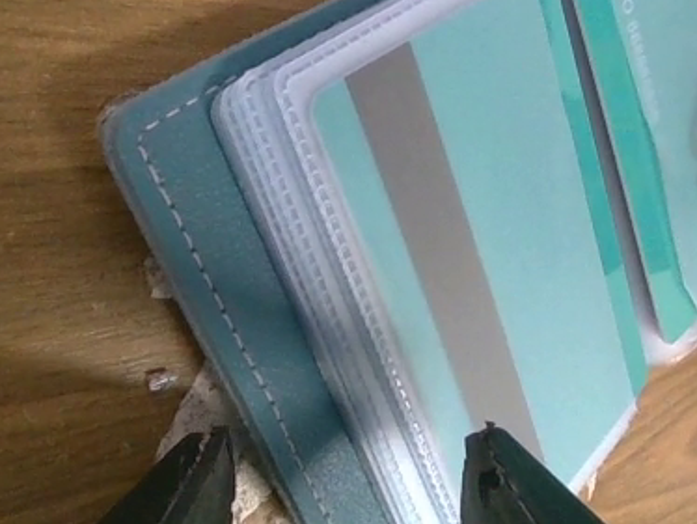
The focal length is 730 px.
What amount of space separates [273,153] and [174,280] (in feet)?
0.064

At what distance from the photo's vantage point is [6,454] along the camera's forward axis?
0.082 metres

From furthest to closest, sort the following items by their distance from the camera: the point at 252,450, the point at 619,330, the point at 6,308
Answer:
the point at 619,330
the point at 252,450
the point at 6,308

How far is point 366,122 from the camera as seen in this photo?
0.297 feet

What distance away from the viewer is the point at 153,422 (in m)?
0.094

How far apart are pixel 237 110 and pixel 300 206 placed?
1.4 centimetres

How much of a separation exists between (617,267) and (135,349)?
8.4 centimetres

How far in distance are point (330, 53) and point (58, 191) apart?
0.117 ft

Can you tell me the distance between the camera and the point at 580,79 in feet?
0.395

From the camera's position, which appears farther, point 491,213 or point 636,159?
point 636,159

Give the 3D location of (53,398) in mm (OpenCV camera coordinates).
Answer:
(-34, 16, 85)

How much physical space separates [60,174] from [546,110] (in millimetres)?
71

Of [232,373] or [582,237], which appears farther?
[582,237]

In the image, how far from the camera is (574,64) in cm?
11.6

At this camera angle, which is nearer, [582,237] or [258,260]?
[258,260]

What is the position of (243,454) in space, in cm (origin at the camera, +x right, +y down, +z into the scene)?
(-1.5, 2.6, 10.3)

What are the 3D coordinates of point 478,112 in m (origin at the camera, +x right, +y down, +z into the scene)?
(0.018, -0.021, 0.102)

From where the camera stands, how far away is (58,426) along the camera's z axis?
0.086m

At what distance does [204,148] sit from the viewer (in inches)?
3.38

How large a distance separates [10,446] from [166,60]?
0.048m

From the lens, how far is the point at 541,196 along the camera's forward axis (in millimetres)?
113

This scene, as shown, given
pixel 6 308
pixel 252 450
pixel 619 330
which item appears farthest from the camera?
pixel 619 330

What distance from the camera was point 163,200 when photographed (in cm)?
8.5
